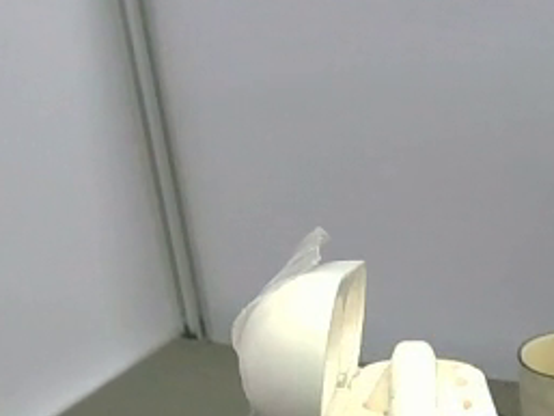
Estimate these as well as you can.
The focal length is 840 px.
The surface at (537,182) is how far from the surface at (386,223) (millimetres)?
177mm.

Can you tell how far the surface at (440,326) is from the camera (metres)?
0.918m.

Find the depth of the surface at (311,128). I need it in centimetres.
93.8cm.

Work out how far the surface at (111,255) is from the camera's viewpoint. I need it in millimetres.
995mm.

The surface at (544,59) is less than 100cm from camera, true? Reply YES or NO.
YES.

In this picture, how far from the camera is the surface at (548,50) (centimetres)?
77.9cm.

